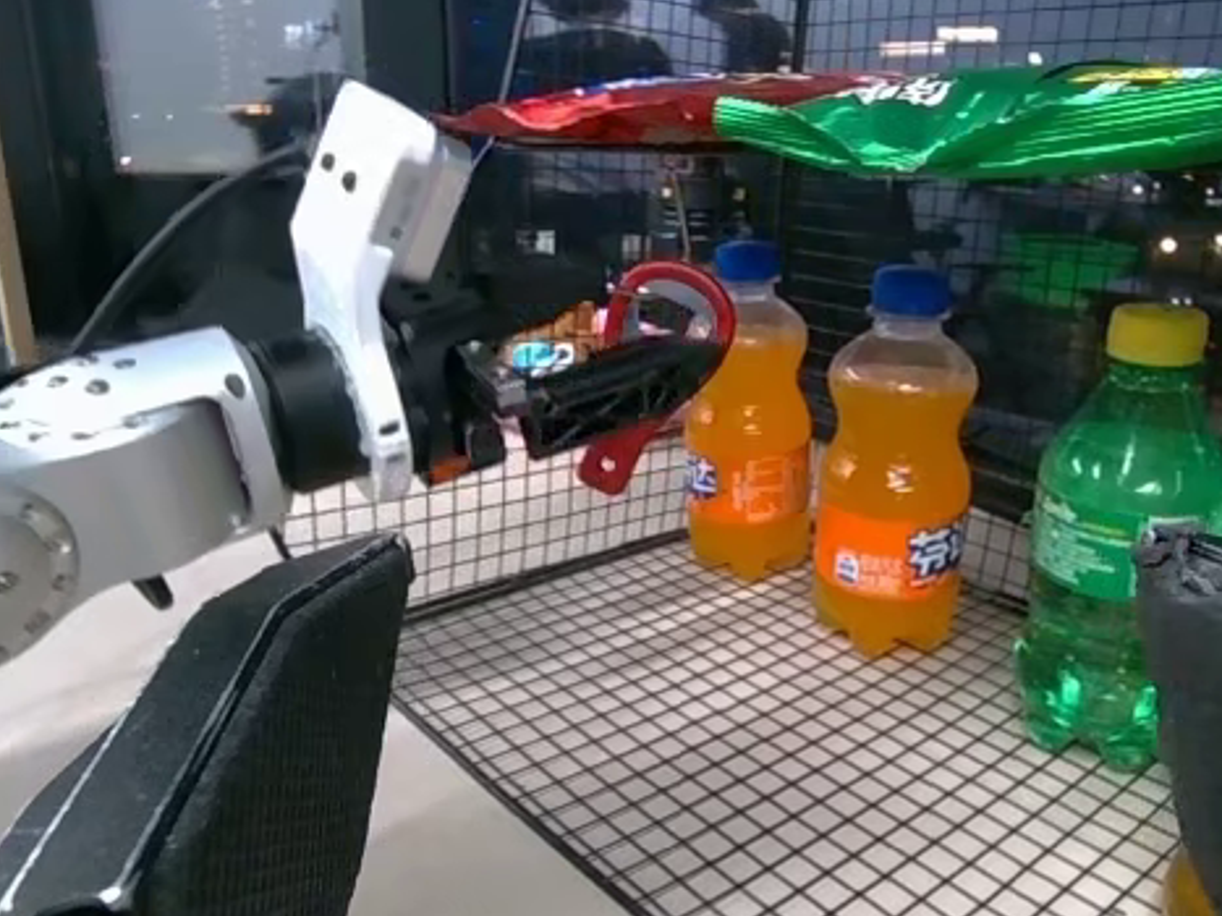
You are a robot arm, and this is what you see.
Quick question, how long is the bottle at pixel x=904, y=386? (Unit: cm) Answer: 16
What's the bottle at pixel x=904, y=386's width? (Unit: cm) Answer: 6
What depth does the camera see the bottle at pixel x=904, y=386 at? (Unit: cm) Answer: 40
